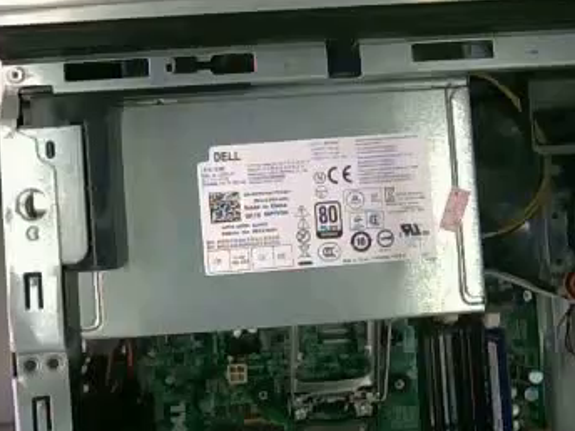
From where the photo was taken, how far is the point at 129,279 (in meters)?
0.213

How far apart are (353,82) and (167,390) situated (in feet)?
0.679

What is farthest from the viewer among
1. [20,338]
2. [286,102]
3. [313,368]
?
[313,368]

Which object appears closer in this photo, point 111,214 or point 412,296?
point 111,214

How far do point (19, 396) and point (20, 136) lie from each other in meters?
0.080

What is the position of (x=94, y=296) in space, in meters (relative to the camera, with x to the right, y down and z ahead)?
(-0.063, 0.026, 0.211)

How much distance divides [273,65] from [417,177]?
0.061 meters

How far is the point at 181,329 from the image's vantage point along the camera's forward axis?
0.216m

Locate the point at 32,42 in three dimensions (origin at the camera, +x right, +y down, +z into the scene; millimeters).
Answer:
(-79, -54, 197)

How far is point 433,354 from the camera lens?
370 mm

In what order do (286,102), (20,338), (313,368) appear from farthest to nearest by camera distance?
(313,368) → (286,102) → (20,338)

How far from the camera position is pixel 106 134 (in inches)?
7.98

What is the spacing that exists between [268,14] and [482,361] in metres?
0.238

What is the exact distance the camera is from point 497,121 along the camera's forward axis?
1.260 ft

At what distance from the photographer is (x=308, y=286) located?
0.222 m

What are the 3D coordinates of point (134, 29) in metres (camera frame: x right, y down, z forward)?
(-0.048, -0.059, 0.204)

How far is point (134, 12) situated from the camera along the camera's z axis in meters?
0.374

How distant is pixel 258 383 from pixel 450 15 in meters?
0.218

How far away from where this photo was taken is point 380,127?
0.742ft

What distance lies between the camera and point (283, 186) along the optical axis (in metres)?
0.221

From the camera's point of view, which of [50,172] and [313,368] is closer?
[50,172]

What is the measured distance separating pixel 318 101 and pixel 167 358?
0.617 feet

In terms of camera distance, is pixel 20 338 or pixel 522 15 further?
pixel 522 15
